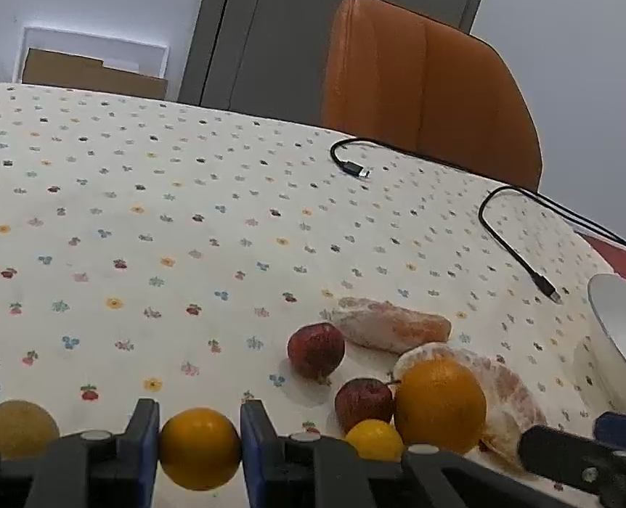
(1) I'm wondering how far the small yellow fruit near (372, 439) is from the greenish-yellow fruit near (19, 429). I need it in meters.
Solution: 0.126 m
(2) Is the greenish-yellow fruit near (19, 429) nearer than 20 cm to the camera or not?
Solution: Yes
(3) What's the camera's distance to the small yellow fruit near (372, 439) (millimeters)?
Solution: 196 mm
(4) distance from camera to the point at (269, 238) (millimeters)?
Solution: 338 mm
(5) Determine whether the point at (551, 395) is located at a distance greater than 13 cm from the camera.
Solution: Yes
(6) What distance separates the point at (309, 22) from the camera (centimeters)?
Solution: 163.6 cm
